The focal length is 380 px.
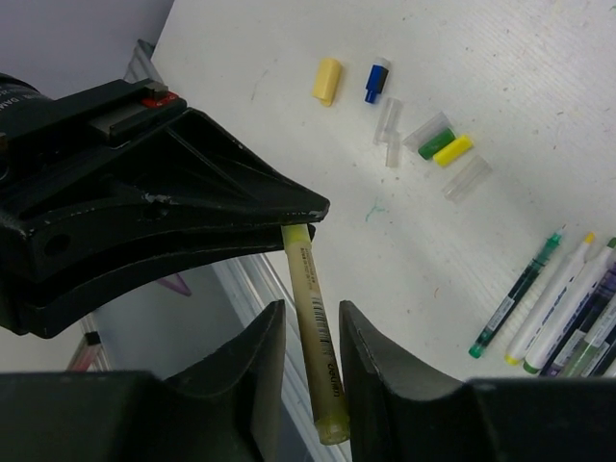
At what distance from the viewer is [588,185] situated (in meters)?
0.259

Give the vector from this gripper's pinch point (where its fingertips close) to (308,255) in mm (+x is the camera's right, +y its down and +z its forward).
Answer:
(-2, -10, 15)

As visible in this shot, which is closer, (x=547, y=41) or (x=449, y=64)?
(x=547, y=41)

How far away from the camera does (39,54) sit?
22.85 inches

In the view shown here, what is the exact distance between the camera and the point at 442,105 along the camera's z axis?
322mm

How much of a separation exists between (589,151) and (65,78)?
0.742 metres

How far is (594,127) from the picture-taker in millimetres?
256

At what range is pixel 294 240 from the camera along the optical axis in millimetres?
169

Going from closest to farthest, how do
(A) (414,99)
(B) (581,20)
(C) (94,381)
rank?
(C) (94,381)
(B) (581,20)
(A) (414,99)

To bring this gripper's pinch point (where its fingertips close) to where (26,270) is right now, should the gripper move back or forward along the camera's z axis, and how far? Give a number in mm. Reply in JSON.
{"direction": "back", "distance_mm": 38}

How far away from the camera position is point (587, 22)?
0.256m

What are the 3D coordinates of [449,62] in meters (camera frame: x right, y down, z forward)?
(0.113, -0.147, 0.316)

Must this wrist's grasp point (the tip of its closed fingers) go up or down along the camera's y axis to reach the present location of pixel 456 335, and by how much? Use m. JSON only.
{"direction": "down", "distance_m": 0.066}

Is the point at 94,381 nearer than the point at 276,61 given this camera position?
Yes

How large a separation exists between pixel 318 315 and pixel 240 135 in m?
0.400

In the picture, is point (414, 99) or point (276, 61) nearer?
point (414, 99)

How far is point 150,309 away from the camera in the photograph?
2.164 feet

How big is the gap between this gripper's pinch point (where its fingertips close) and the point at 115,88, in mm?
112

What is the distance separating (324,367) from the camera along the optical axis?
0.126m

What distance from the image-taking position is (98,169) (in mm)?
126

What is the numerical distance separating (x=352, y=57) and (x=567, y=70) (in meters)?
0.191

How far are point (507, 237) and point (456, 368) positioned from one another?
120 millimetres

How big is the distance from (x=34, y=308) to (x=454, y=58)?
0.331 metres

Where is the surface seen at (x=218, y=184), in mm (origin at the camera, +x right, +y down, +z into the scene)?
(-42, -23, 165)

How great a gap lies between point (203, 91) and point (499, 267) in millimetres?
453

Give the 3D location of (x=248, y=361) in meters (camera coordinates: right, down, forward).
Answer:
(-0.014, 0.026, 0.080)

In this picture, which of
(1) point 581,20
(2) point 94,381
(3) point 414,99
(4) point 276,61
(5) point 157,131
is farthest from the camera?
(4) point 276,61
